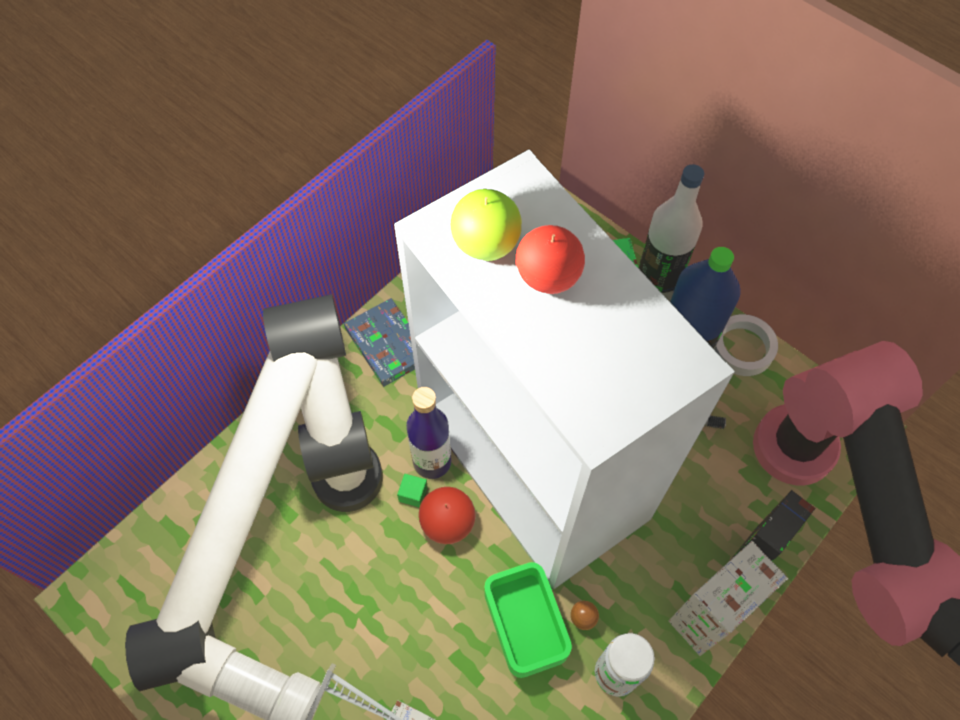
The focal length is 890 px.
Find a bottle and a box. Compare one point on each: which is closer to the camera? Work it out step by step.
Bottle: at (428, 436), depth ≈ 123.4 cm
Box: at (727, 598), depth ≈ 111.8 cm
Comparison: 111.8 < 123.4
Closer to the camera: box
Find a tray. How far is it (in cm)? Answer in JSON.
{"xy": [527, 619], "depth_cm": 126.9}
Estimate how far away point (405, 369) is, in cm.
143.4
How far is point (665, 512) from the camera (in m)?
1.34
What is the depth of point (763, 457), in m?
1.36
